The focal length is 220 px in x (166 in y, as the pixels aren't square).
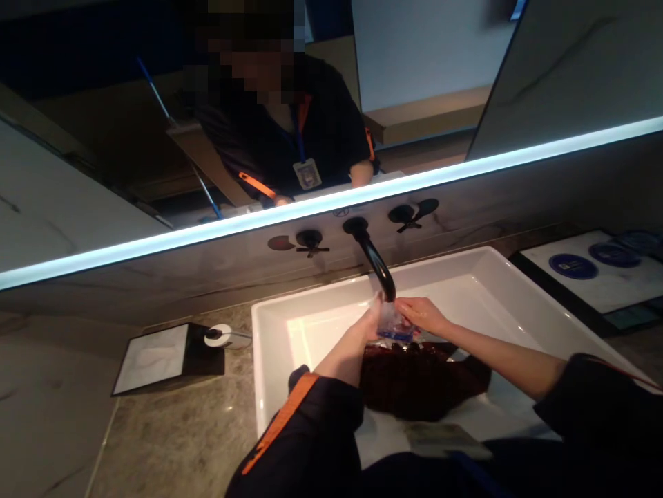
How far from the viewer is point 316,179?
0.734 m

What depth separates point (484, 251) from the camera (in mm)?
524

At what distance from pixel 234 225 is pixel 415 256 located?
53.6cm

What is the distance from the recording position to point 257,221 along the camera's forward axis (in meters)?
0.350

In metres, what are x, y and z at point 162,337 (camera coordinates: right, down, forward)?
(-0.383, 0.268, 0.527)

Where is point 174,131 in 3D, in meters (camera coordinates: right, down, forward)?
(-1.249, -1.253, 1.846)

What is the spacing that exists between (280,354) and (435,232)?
0.543 metres

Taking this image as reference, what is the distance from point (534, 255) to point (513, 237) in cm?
17.9

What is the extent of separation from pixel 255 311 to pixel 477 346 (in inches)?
17.20

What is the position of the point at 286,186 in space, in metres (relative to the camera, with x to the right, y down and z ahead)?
(-0.137, -0.261, 0.702)

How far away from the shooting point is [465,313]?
55.8 cm

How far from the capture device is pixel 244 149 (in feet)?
1.983

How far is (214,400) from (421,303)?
579 millimetres

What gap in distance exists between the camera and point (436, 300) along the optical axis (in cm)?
61.9

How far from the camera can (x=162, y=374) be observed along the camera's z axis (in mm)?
474

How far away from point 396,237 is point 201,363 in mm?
681

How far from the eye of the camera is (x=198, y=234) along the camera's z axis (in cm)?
35.1

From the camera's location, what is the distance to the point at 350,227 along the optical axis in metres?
0.453
